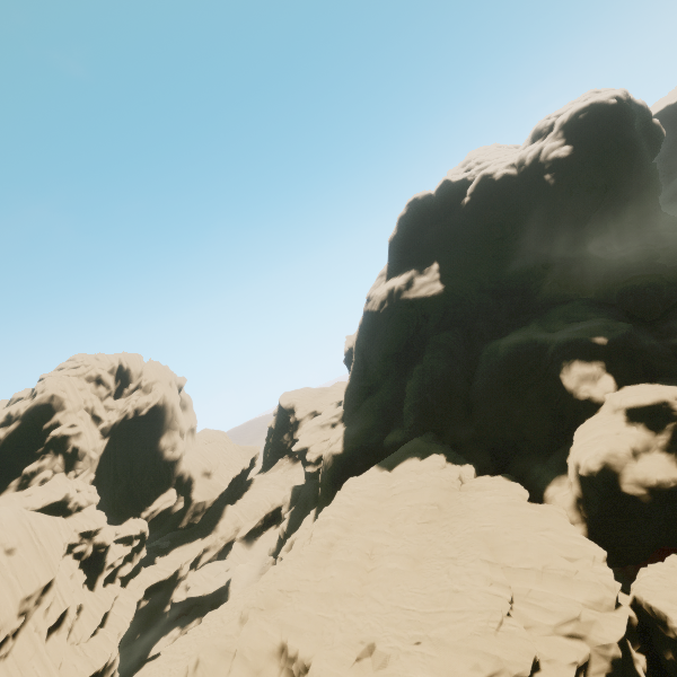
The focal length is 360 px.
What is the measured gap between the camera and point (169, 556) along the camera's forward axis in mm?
64835

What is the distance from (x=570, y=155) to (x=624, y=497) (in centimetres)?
3719

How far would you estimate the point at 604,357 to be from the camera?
98.5 feet

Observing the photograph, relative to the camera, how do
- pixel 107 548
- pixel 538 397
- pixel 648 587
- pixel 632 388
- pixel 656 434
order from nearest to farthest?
pixel 648 587 → pixel 656 434 → pixel 632 388 → pixel 538 397 → pixel 107 548

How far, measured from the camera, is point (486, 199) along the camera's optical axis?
1903 inches

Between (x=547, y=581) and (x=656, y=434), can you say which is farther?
(x=656, y=434)

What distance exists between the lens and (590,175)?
1548 inches

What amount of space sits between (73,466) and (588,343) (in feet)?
218

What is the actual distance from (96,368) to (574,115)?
78.4m

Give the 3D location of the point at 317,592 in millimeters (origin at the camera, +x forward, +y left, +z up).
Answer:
(25752, 1438, -17867)

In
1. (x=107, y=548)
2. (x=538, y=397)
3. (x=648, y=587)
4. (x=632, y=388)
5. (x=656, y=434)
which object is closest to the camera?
(x=648, y=587)

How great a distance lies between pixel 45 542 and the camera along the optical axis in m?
40.0

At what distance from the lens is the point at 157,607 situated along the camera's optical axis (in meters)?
58.1

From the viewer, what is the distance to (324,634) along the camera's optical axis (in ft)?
73.6

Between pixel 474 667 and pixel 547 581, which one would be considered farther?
pixel 547 581

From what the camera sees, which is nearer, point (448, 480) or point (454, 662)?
point (454, 662)

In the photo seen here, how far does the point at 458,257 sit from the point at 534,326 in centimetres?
1365

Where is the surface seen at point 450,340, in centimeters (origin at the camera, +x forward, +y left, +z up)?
(4317, -1349, -17)

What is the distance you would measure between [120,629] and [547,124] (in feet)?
275

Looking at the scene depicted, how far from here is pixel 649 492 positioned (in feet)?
70.0

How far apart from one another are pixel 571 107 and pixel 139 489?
3495 inches

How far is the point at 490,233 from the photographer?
47.8m

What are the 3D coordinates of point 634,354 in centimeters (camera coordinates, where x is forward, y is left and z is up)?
(2965, -2441, -132)
